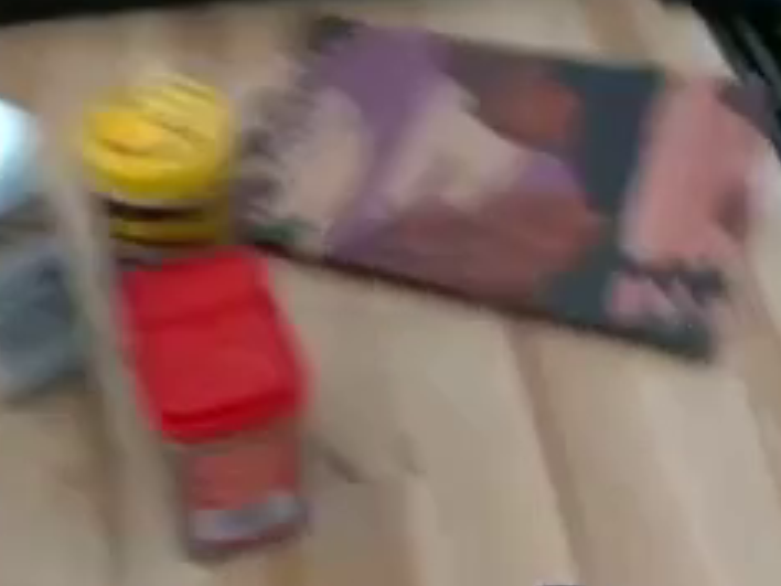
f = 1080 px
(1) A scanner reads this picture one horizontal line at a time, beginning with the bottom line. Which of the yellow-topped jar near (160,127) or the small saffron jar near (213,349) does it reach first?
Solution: the small saffron jar
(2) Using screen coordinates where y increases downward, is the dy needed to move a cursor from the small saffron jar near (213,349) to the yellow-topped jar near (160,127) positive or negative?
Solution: negative
